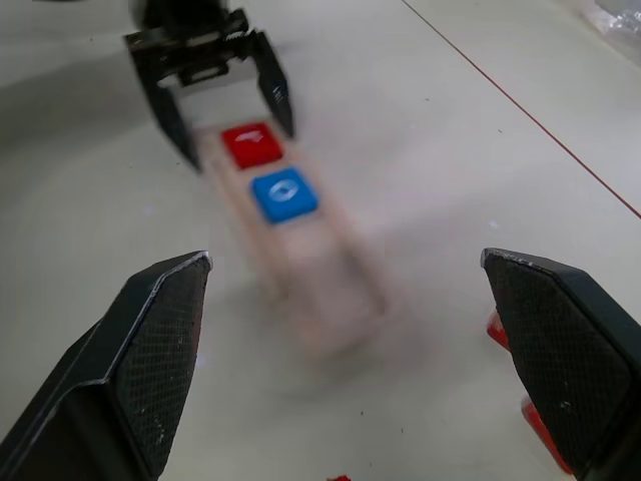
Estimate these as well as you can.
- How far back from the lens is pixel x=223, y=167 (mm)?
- Estimated at 247 mm.
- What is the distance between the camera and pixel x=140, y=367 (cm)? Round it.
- Looks like 6 cm.
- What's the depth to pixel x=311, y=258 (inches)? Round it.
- Estimated at 9 in.
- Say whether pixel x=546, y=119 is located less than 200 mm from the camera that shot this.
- no
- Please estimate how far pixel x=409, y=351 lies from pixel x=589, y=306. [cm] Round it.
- I'd say 13 cm.
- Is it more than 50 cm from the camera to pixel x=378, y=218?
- no
